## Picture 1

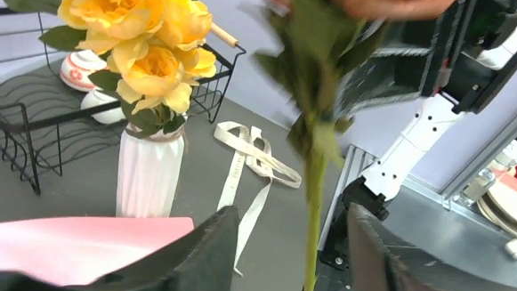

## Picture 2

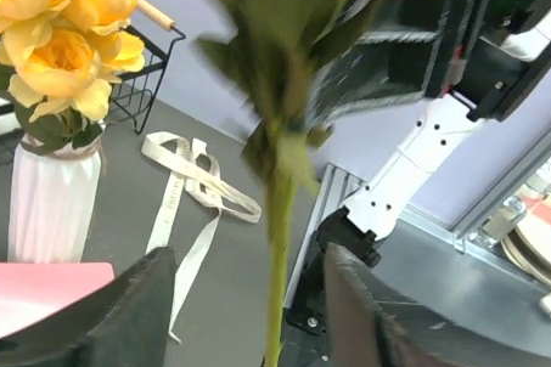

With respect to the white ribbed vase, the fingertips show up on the right side of the frame.
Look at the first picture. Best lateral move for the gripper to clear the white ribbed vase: right.
